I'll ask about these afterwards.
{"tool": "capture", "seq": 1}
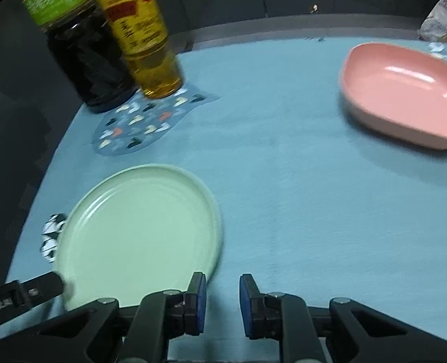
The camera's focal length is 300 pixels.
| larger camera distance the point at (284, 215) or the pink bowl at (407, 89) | the pink bowl at (407, 89) |
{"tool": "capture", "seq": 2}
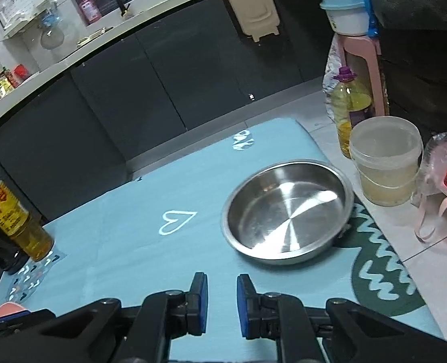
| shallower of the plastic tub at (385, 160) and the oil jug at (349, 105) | the plastic tub |
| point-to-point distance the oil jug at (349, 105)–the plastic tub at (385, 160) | 28.8 cm |
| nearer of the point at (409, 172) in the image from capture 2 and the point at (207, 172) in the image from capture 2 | the point at (207, 172) in the image from capture 2 |
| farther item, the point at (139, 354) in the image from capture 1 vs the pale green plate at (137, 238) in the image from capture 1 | the pale green plate at (137, 238) in the image from capture 1 |
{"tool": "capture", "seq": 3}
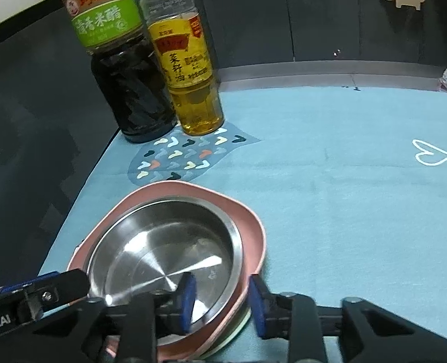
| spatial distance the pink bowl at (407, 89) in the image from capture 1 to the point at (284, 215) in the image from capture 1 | 19.2 cm |
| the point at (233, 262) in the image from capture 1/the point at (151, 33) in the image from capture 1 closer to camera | the point at (233, 262) in the image from capture 1 |
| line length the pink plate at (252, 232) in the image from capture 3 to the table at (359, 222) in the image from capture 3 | 9.8 cm |
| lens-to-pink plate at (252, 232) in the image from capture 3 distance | 17.7 cm |
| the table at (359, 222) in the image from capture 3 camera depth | 21.7 cm |
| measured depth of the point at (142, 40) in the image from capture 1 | 26.8 cm |
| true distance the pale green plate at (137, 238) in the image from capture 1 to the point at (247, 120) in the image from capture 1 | 14.2 cm |
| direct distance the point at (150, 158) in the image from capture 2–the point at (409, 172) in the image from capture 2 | 125.3 cm |
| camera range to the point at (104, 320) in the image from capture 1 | 7.1 cm |
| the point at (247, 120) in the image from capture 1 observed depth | 27.1 cm |
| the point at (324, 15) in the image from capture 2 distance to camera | 124.7 cm |
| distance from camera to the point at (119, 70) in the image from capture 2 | 128.9 cm |
